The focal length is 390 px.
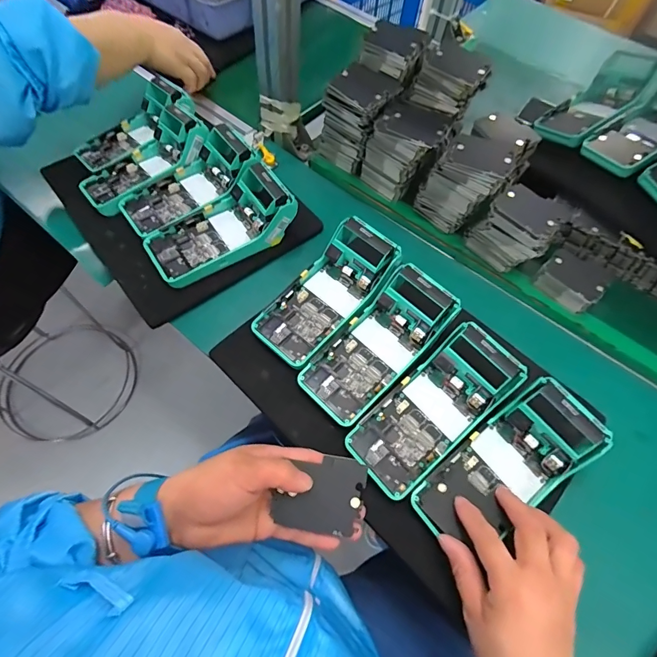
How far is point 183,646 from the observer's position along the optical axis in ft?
0.626

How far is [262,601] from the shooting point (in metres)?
0.221

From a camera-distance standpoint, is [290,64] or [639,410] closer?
[639,410]

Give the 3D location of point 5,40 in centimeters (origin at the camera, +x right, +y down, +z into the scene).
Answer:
(-32.7, -29.2, 39.6)

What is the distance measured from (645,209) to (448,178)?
0.267 m

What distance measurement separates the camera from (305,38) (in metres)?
0.894

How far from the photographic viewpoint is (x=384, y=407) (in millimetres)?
382

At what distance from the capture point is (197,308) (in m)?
0.451

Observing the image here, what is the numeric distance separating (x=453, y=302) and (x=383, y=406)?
12.5cm

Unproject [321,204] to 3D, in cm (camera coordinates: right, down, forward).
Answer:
(-1.0, -16.7, 52.6)

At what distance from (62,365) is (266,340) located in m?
0.966

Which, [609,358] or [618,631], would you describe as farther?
[609,358]

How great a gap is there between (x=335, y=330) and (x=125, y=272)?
26.0cm

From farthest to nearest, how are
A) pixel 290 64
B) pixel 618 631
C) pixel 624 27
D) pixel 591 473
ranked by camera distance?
pixel 624 27
pixel 290 64
pixel 591 473
pixel 618 631

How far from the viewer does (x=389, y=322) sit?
43.2 cm

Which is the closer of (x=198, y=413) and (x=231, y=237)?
(x=231, y=237)

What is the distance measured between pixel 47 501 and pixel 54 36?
1.569 feet

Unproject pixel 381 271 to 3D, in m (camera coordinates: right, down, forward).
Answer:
(0.057, -0.062, 0.421)

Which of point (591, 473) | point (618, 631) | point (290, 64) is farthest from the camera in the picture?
point (290, 64)

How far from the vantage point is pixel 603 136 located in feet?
1.694

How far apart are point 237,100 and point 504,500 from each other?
2.914 ft

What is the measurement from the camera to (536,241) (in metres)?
0.419

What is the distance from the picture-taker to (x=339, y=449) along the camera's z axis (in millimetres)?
375
